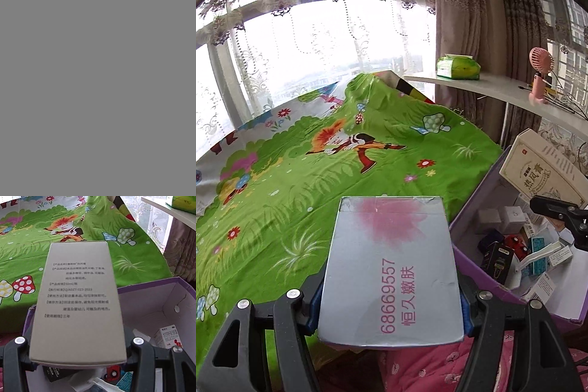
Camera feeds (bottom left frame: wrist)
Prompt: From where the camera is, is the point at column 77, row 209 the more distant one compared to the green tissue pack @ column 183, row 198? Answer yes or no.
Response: yes

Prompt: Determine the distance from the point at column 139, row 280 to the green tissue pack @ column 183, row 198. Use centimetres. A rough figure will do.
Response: 41

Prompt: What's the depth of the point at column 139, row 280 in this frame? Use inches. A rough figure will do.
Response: 10

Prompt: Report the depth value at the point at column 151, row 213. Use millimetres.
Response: 653

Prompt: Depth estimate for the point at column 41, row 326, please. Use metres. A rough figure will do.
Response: 0.07

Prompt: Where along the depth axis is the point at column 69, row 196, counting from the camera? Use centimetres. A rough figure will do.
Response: 55

